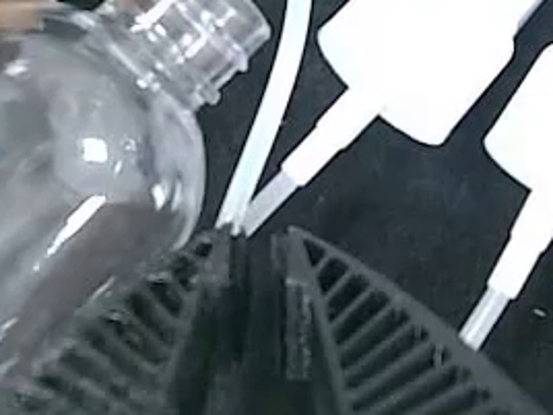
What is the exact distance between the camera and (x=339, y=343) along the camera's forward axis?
0.107 meters

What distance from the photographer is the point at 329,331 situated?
0.108 m

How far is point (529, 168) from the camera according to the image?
0.425 ft

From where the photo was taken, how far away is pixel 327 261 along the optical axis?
0.118 m

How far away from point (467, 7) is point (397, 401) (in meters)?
0.055

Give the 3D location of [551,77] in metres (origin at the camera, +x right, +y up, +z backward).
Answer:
(0.038, 0.018, -0.128)

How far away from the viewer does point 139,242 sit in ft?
0.398

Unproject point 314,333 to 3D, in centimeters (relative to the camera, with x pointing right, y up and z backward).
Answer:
(0.4, -1.5, -11.0)

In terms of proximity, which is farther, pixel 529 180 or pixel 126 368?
pixel 529 180

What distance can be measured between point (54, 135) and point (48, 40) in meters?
0.012

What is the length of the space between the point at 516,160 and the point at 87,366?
6.5cm

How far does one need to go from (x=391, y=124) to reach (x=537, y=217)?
0.084ft

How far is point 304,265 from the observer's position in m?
0.118

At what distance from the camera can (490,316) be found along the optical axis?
13.7 cm

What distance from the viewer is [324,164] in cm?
13.9

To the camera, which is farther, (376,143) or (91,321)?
(376,143)

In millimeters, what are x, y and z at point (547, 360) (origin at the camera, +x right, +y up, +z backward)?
(40, -23, -140)

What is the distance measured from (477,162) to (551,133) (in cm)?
1.5

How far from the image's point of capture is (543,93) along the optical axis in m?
0.128

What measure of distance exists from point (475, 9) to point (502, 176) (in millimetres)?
28
